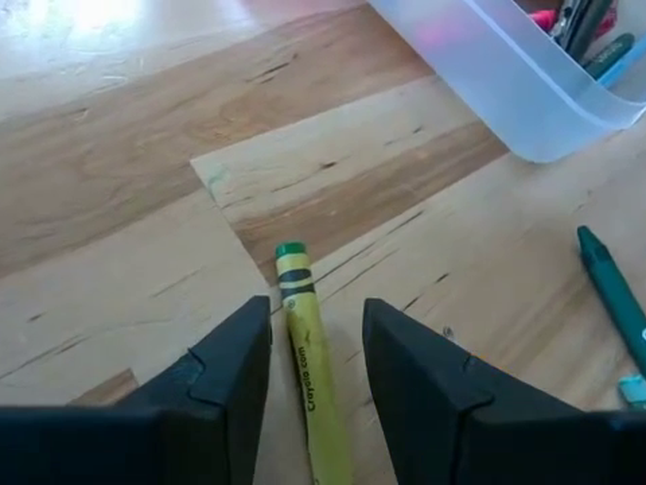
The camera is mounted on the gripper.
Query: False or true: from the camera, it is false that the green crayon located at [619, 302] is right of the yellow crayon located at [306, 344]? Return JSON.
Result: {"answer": "false"}
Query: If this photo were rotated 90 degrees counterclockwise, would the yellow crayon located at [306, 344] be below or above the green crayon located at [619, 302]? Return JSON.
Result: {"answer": "below"}
